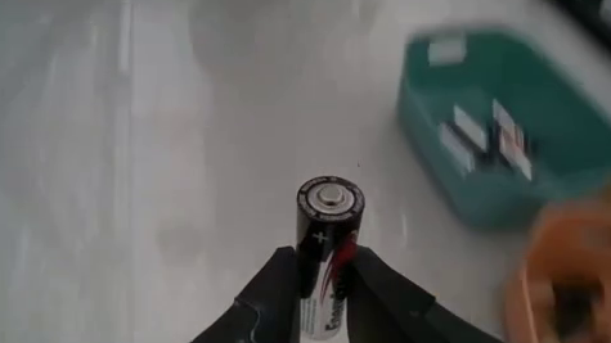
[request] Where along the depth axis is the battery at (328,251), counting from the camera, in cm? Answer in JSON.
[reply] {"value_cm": 9.1}
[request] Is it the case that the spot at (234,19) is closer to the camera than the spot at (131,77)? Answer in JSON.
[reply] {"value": false}
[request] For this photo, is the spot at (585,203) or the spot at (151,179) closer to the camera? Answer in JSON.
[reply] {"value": "spot at (585,203)"}
